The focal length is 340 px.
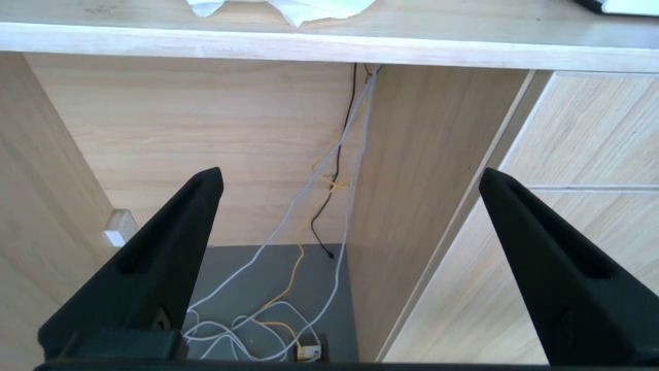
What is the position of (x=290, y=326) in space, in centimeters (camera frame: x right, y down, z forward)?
(-10.7, 41.3, 105.0)

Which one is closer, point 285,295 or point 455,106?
point 455,106

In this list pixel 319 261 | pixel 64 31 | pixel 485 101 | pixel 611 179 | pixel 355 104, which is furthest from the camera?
pixel 319 261

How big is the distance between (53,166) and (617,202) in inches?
42.78

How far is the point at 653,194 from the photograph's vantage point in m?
0.42

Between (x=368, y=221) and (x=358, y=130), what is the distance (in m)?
0.23

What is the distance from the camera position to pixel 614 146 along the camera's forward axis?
13.12 inches

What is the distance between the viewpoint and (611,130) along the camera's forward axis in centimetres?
31.3

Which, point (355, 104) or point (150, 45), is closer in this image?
point (150, 45)

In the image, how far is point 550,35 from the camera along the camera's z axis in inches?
9.21

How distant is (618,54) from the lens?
0.796 feet

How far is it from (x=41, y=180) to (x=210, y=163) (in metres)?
0.38

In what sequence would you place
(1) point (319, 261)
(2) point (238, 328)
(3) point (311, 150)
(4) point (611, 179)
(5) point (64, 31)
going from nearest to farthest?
(5) point (64, 31), (4) point (611, 179), (3) point (311, 150), (2) point (238, 328), (1) point (319, 261)

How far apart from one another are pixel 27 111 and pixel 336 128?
0.68m

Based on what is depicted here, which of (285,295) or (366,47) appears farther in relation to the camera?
(285,295)

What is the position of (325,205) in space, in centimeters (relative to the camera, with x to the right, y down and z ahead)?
(0.1, 4.0, 108.4)

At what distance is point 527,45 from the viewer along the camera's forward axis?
22.8 centimetres

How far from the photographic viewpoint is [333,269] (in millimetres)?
1167

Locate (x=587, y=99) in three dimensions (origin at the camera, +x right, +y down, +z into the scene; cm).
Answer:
(22.0, -7.9, 27.9)

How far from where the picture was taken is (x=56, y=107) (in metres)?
0.80

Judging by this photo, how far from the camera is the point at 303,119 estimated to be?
85.2 centimetres

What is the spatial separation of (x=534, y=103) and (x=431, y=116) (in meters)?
0.20

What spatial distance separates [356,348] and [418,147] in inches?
29.14
